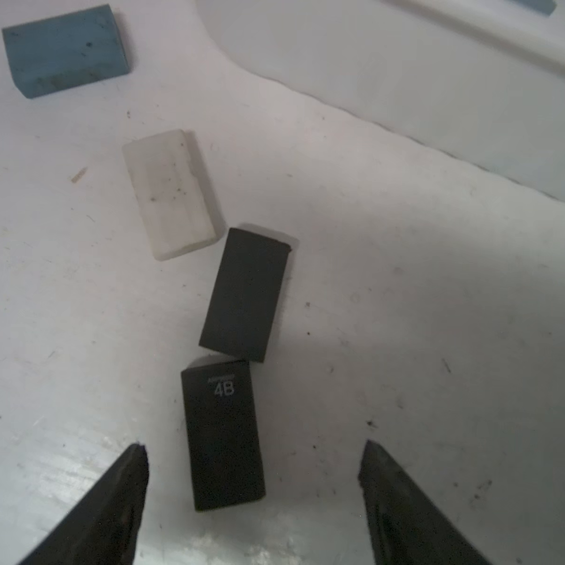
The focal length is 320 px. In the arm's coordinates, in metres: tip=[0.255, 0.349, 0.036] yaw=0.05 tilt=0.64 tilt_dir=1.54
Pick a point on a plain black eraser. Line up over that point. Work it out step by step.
Plain black eraser: pixel (246, 294)
Where the gripper would land: (251, 442)
Offset right in the picture ≈ -0.003 m
Offset up in the picture ≈ 0.049 m
Picture right, in the arm's axes = (cos(yaw), sin(yaw)) = (cos(0.05), sin(0.05)) = (0.999, 0.050)
Picture up, in the arm's axes = (-sin(yaw), cos(yaw)) = (-0.050, 0.999)
Move = offset right × picture right + offset up × picture up = -0.003 × (0.999, 0.050) + 0.049 × (-0.050, 0.999) = (-0.005, 0.049) m
Goal = tip + move = (0.255, 0.349) + (-0.005, 0.049) = (0.250, 0.398) m
Distance to move = √((-0.005)² + 0.049²) = 0.049 m
Lined up already (within 0.02 m)? 0.049 ≥ 0.02, so no
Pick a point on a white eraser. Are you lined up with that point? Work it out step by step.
White eraser: pixel (172, 193)
Where the gripper would land: (251, 442)
Offset right in the picture ≈ -0.032 m
Offset up in the picture ≈ 0.085 m
Picture right, in the arm's axes = (cos(yaw), sin(yaw)) = (cos(0.05), sin(0.05)) = (0.999, 0.050)
Picture up, in the arm's axes = (-sin(yaw), cos(yaw)) = (-0.050, 0.999)
Move = offset right × picture right + offset up × picture up = -0.032 × (0.999, 0.050) + 0.085 × (-0.050, 0.999) = (-0.036, 0.083) m
Goal = tip + move = (0.255, 0.349) + (-0.036, 0.083) = (0.219, 0.432) m
Distance to move = √((-0.036)² + 0.083²) = 0.090 m
Lined up (within 0.02 m)? 0.090 ≥ 0.02, so no
